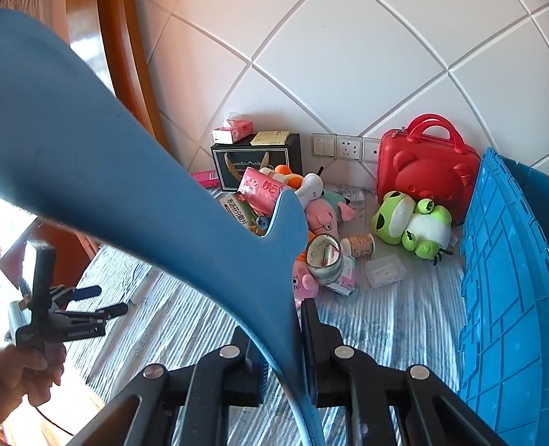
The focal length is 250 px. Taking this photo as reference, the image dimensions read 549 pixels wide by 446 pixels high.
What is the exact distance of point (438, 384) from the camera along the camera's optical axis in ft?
0.16

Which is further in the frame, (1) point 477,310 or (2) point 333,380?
(1) point 477,310

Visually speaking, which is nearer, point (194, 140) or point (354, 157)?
point (354, 157)

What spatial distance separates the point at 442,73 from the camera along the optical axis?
487 millimetres

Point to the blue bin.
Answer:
(527, 311)

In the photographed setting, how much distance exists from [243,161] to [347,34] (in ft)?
1.71

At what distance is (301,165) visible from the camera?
2.824ft

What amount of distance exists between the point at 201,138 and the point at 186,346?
80.5cm

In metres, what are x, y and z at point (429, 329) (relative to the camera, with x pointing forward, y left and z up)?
(0.400, -0.315, -0.212)

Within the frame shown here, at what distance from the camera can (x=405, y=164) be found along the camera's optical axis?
1.854 ft

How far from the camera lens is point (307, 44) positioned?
23.50 inches

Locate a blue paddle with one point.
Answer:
(82, 157)

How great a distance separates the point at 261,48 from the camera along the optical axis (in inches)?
25.66

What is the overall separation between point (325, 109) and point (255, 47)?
1.023ft

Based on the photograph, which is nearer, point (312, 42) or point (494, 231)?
point (494, 231)

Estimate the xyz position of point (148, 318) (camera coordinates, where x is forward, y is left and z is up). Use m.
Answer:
(0.516, 0.309, -0.225)

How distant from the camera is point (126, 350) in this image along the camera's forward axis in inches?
17.58

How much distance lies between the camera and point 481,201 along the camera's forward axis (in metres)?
0.36

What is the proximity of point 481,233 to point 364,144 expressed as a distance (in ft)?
1.60
